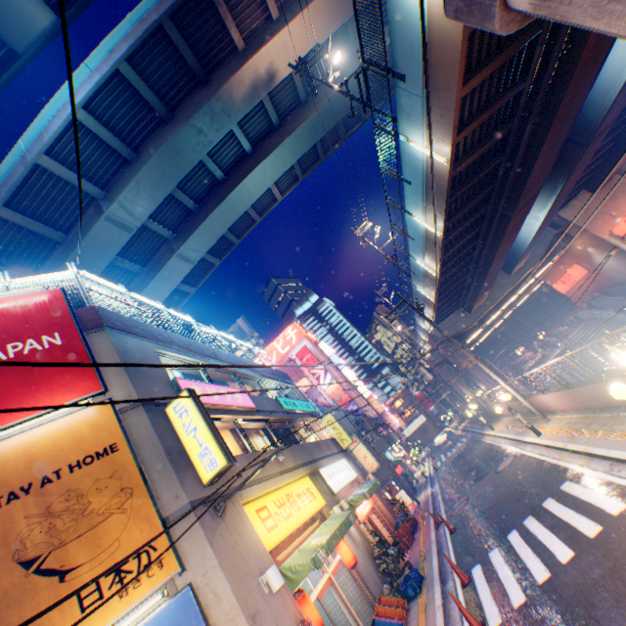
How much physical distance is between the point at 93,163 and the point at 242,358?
1391cm

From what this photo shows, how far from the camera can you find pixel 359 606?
1094 centimetres

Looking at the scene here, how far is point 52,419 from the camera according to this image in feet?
24.4

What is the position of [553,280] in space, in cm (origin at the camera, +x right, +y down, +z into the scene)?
(2992, -408, 3900)

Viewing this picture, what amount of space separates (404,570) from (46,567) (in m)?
12.3

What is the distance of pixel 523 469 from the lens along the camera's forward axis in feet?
43.2

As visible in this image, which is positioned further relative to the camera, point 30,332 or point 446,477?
point 446,477

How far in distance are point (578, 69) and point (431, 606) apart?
664 inches

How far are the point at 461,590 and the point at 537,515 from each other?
10.3ft

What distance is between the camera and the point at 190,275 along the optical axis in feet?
90.2

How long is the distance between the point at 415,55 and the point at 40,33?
16858 millimetres

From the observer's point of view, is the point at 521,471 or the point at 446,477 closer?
the point at 521,471

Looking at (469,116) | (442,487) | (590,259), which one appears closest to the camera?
(469,116)

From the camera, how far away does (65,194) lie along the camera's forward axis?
58.3 feet

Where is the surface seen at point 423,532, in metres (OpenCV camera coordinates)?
(5.62, 11.23, 16.00)

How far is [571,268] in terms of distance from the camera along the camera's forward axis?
114ft

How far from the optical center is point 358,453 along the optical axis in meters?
28.2

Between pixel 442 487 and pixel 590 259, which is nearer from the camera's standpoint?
pixel 442 487

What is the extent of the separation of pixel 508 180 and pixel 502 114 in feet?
10.5

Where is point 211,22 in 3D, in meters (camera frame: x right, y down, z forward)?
(-5.45, -15.61, 16.84)

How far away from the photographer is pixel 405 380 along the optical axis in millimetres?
78062

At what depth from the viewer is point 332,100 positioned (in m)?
22.8

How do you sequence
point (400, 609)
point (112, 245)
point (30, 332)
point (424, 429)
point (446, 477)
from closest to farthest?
point (30, 332) < point (400, 609) < point (112, 245) < point (446, 477) < point (424, 429)
